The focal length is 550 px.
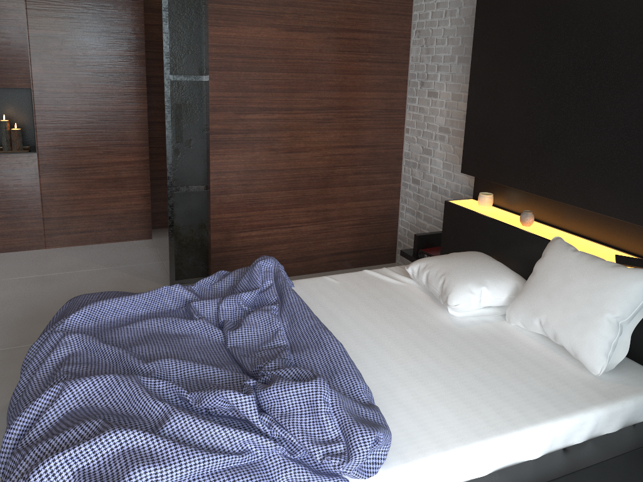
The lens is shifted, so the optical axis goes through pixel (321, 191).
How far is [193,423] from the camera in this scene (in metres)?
1.48

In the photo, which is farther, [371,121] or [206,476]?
[371,121]

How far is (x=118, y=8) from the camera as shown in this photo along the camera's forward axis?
4.38m

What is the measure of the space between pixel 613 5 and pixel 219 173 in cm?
247

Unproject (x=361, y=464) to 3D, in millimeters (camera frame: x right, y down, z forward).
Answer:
(104, 711, 1443)

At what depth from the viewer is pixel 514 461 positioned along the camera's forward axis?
5.82 ft

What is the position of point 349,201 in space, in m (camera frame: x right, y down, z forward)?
(0.21, 0.08, 4.21)

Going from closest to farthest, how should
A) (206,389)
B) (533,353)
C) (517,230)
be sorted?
(206,389) → (533,353) → (517,230)

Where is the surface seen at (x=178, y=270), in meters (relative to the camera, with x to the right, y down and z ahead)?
(-1.00, 0.55, 3.88)

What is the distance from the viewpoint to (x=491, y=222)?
301 centimetres

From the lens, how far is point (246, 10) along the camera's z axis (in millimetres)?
3582

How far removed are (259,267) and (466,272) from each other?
99 centimetres

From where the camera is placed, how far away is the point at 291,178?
397 cm

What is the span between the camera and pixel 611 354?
2.11 m

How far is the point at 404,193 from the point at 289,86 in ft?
4.12

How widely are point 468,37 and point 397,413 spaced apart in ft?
8.25

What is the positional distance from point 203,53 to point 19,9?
63.4 inches

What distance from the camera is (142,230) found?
15.9 feet

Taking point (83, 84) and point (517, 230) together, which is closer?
point (517, 230)

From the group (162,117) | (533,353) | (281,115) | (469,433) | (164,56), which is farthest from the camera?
(162,117)

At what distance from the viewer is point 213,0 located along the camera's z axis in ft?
11.4

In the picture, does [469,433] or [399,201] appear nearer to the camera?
[469,433]

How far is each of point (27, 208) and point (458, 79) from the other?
3.45 metres
